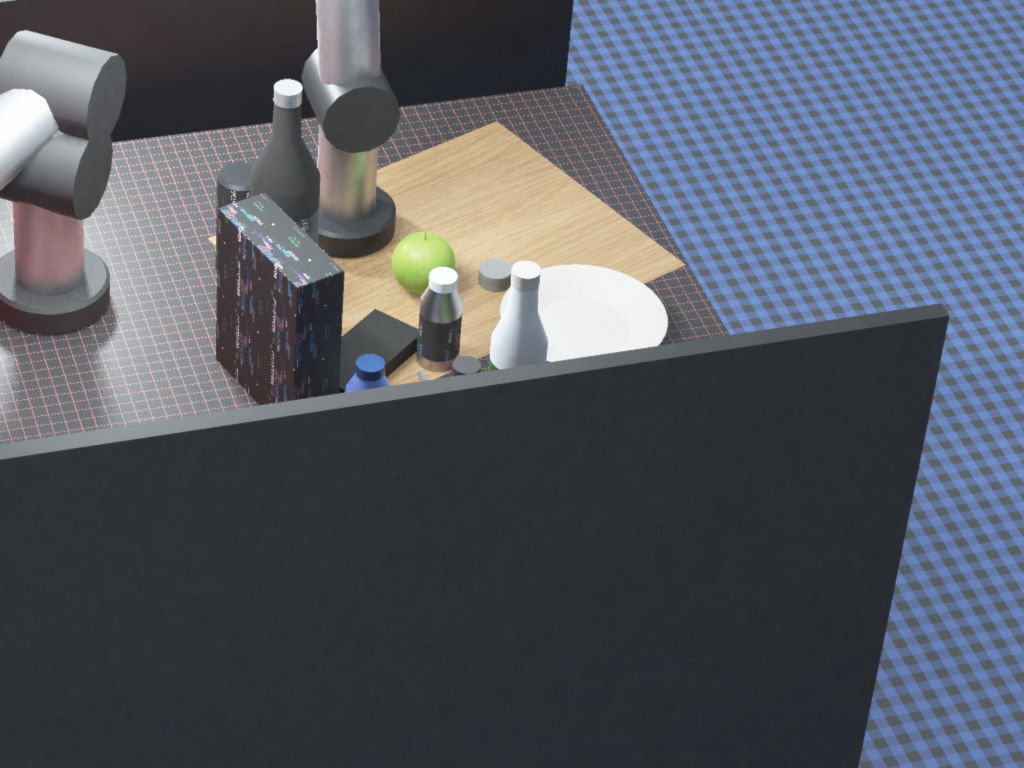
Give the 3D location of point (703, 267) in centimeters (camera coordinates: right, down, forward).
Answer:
(28.4, -17.3, 468.4)

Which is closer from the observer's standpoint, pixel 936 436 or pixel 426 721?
pixel 426 721

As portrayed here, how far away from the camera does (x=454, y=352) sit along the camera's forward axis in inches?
136.60

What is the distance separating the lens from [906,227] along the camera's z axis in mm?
4799

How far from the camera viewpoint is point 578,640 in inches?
123.85

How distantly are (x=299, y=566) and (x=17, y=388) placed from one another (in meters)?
0.582

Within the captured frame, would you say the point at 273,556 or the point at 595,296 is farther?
the point at 595,296

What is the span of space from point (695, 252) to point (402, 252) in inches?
48.35

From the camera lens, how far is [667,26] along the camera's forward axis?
17.019ft

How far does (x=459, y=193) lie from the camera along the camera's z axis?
3.740 metres

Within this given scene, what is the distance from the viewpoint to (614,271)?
3.608 m

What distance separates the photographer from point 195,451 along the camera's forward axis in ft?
9.279

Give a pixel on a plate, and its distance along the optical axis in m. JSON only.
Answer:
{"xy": [596, 312], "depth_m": 3.575}

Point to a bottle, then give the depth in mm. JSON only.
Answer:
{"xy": [439, 322], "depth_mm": 3433}

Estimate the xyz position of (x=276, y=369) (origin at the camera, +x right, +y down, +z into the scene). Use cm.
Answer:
(-25.0, -1.5, 334.6)

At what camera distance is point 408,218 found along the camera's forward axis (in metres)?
3.695

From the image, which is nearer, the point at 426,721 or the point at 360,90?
the point at 426,721

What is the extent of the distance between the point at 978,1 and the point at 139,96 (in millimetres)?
1948

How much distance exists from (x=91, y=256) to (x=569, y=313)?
1.777ft
